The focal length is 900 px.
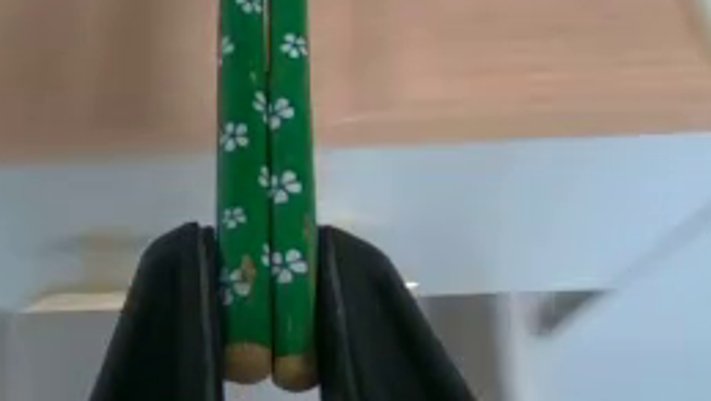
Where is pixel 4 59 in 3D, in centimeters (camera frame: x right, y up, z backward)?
(-10.8, 4.4, -26.6)

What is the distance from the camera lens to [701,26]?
1.014 feet

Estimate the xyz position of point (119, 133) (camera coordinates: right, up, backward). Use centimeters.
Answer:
(-7.1, 2.0, -26.4)

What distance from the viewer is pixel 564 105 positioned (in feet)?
0.963

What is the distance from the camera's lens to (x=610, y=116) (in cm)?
29.6

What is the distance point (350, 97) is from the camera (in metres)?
0.280

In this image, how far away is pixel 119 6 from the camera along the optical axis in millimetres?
280

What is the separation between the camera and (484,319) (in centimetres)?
53.2

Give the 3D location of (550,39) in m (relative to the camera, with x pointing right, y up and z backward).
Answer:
(0.058, 0.049, -0.299)

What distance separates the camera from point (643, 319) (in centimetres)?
61.7

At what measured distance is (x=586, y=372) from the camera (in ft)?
2.560

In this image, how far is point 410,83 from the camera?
11.23 inches
